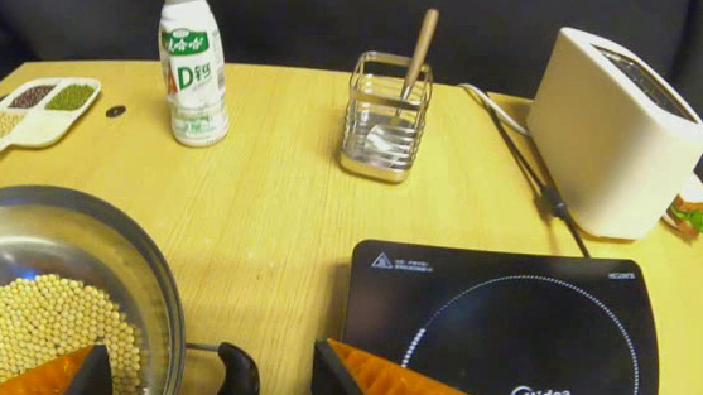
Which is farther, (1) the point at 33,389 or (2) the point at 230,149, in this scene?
(2) the point at 230,149

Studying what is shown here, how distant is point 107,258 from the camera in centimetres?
24.4

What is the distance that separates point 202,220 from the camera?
1.164 ft

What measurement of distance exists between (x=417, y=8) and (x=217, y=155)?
1.532 feet

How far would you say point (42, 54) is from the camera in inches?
21.48

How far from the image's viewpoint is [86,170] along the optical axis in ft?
1.219

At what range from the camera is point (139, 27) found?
1.900 ft

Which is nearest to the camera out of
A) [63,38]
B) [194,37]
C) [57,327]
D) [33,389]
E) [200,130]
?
[33,389]

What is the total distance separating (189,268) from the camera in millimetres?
315

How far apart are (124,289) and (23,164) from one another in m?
0.283

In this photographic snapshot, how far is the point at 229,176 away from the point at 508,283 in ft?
0.957

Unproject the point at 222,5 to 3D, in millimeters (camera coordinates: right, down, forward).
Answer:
(-196, -372, 592)

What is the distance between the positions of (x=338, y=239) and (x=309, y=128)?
0.185m

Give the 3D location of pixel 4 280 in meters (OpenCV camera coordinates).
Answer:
(-0.266, 0.084, 0.227)

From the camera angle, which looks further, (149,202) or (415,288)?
(149,202)

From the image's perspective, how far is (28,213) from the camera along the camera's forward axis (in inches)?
9.15

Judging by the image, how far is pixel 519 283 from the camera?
11.38 inches

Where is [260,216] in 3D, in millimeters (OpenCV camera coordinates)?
(-84, 20, 371)

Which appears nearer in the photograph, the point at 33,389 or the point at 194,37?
the point at 33,389

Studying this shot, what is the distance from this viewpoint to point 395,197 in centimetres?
41.5

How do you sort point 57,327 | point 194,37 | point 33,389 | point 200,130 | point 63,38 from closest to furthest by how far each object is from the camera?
point 33,389, point 57,327, point 194,37, point 200,130, point 63,38

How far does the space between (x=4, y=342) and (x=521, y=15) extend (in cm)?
88.6

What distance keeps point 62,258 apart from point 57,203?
51 mm
